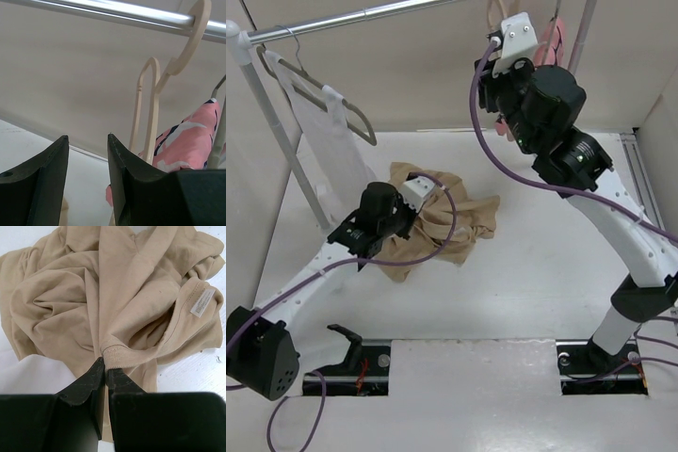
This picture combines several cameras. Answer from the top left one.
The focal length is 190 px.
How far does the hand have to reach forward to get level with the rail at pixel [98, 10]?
Roughly 0.123 m.
